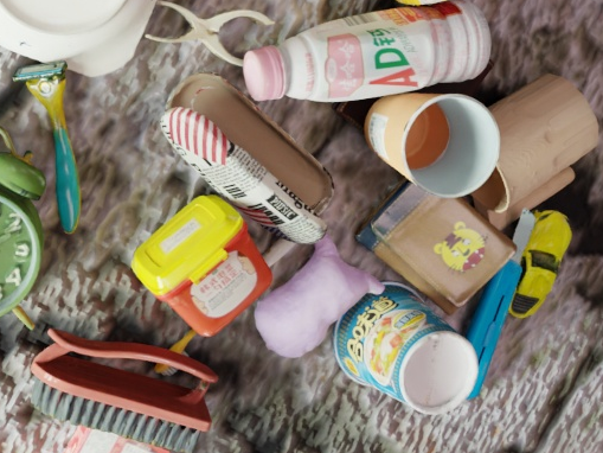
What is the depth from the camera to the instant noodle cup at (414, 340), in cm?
91.9
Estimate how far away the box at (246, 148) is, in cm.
85.8
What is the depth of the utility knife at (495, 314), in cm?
97.3
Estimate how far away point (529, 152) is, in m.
0.909
